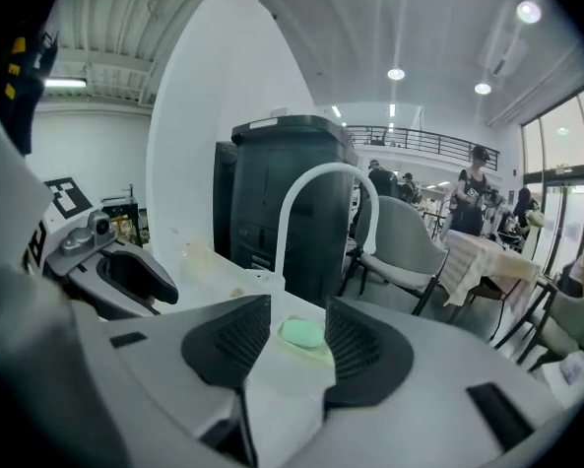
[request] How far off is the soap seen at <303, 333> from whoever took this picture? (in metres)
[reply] 0.287 metres
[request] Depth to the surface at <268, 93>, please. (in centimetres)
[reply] 162.2 centimetres
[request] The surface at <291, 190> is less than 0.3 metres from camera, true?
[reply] Yes
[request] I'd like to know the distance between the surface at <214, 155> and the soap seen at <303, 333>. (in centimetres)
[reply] 69.0 centimetres
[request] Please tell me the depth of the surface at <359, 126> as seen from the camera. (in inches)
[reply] 174.0 inches
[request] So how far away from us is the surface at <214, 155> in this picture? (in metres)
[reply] 0.537 metres
